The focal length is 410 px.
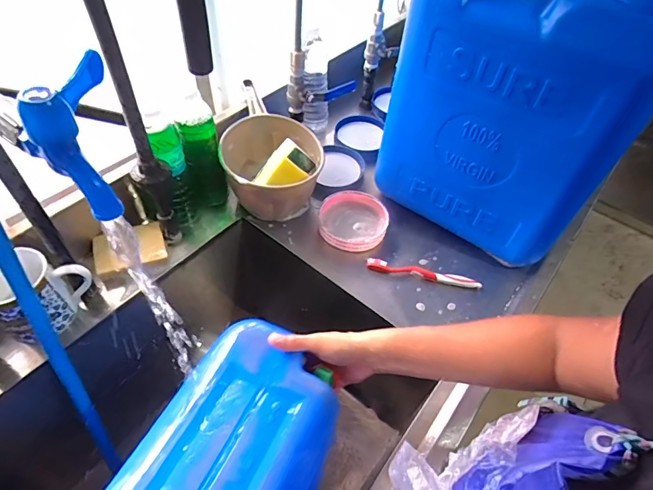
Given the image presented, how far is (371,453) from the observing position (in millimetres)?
820

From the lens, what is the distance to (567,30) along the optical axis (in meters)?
0.439

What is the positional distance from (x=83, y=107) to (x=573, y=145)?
0.714m

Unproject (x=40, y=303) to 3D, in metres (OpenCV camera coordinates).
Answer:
(-0.359, 0.073, 0.525)

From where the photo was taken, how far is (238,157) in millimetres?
792

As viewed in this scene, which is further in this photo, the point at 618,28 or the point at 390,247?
the point at 390,247

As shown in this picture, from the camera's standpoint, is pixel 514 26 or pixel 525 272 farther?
pixel 525 272

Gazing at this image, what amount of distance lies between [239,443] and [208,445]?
0.097ft

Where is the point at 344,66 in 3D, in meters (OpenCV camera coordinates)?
(0.041, -0.399, 0.939)

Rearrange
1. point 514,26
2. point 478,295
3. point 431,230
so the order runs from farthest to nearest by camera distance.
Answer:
point 431,230 → point 478,295 → point 514,26

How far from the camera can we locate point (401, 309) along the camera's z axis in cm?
64.2

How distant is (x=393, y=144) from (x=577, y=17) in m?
0.295

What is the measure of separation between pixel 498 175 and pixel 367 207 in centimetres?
23.3

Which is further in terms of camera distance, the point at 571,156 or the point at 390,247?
the point at 390,247

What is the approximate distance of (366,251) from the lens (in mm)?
694

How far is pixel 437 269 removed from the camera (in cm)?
69.6

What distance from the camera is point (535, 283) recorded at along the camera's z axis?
2.252ft

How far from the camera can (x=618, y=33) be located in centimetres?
42.1

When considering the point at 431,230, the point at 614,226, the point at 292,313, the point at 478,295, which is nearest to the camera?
the point at 478,295

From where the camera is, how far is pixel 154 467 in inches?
15.21

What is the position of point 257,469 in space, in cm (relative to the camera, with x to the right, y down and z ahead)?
(-6.6, 21.6, 39.5)

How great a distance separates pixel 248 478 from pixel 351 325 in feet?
1.841

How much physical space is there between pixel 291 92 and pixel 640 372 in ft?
2.125
